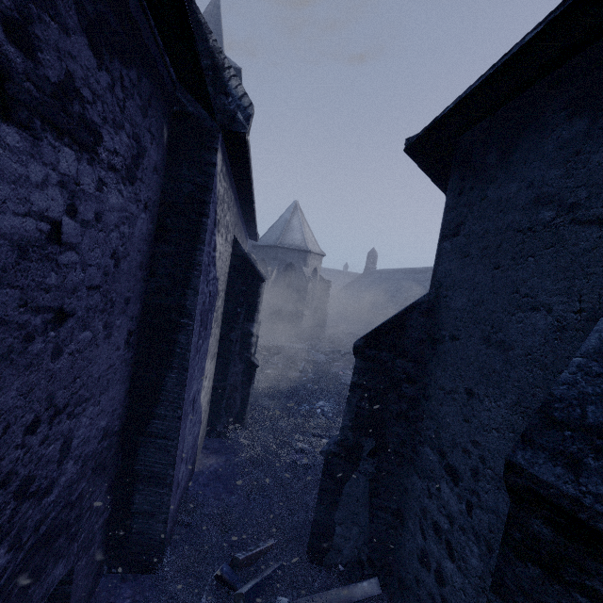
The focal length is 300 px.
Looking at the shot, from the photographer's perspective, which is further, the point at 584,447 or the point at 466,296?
the point at 466,296

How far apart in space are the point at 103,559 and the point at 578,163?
7614mm

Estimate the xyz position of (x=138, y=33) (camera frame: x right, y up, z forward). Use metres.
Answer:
(-1.58, 2.59, 2.91)

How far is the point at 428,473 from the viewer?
159 inches

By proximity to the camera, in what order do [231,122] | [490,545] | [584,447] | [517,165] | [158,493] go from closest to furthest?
[584,447] < [490,545] < [517,165] < [231,122] < [158,493]

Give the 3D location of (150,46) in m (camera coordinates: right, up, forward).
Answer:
(-1.61, 2.71, 3.20)

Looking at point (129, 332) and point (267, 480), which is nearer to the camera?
point (129, 332)

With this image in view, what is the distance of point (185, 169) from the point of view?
14.1ft

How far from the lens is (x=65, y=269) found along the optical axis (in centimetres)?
233

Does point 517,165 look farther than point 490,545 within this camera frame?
Yes

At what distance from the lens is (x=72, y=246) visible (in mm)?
2371

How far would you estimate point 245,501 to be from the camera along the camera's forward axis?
6.38m

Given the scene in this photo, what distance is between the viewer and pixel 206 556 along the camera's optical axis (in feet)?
16.1

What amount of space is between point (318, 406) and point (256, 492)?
5838mm

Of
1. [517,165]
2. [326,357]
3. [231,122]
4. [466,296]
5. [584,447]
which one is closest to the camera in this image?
[584,447]

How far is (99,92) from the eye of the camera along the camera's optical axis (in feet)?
7.98

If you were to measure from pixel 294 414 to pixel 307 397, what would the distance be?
1.94 meters

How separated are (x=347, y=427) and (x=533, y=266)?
11.0ft

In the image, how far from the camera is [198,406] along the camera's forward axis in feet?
20.6

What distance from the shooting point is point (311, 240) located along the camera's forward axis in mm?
27109

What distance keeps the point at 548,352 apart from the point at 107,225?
4.21m

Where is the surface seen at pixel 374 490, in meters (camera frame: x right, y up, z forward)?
(1.13, -2.93, 4.68)

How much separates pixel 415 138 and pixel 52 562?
653 cm
